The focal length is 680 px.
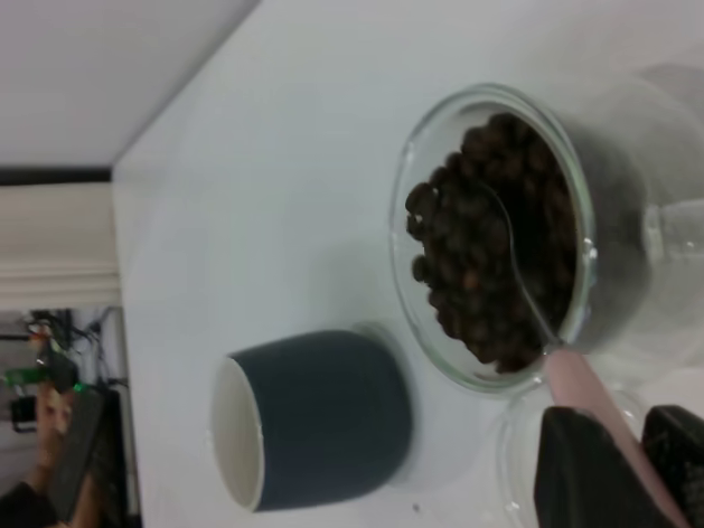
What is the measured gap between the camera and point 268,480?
0.318 metres

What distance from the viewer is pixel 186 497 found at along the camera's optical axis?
734 millimetres

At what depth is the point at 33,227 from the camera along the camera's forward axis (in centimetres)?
88.2

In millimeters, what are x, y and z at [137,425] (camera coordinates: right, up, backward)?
(-285, -215, -904)

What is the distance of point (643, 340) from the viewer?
0.238 meters

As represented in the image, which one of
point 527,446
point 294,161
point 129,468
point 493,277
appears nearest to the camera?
point 493,277

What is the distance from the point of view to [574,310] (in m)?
0.175

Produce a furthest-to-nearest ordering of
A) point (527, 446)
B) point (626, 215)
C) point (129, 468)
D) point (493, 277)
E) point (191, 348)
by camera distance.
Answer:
point (129, 468) → point (191, 348) → point (527, 446) → point (493, 277) → point (626, 215)

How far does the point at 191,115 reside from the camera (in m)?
0.631

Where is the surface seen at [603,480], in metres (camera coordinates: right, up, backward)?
(0.036, -0.031, -0.097)

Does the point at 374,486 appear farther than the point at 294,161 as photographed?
No

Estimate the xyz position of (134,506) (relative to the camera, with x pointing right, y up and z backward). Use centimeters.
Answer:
(-42.5, -47.5, -133.6)

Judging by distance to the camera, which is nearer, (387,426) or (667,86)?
(667,86)

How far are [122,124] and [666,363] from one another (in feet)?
2.153

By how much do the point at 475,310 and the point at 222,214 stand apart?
15.72 inches

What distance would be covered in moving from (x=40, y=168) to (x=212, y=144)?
42.8 cm

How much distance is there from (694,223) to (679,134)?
0.168 ft

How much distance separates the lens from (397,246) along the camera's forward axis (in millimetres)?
231

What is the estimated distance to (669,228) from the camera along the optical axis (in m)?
0.178

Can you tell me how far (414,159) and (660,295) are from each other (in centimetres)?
9.2

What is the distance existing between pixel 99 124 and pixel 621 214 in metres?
0.676

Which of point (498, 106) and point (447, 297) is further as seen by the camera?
point (447, 297)

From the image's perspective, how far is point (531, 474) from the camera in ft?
0.949
